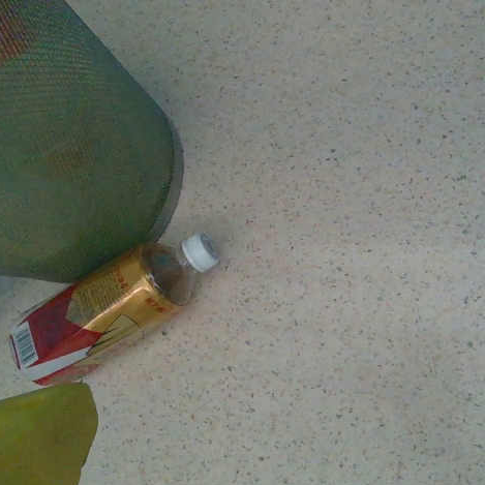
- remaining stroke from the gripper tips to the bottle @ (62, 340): 18.3cm
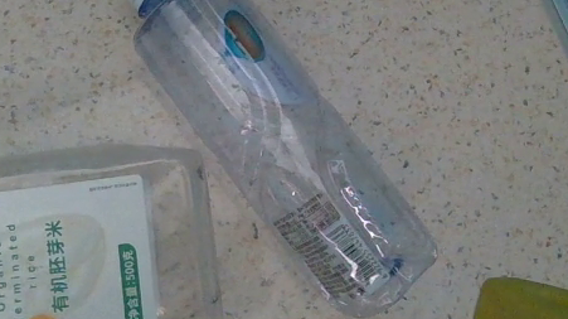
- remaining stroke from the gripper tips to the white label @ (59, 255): 7.2cm
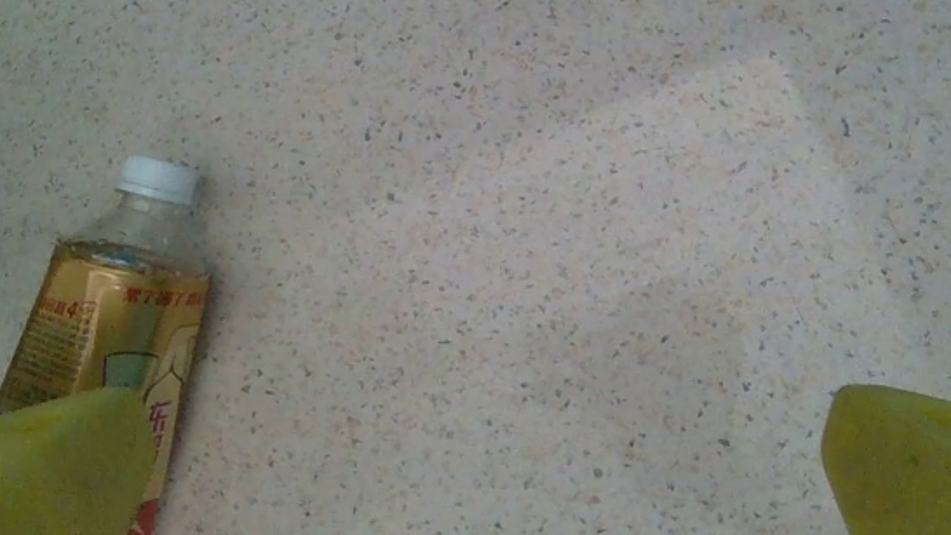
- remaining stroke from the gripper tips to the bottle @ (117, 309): 14.5cm
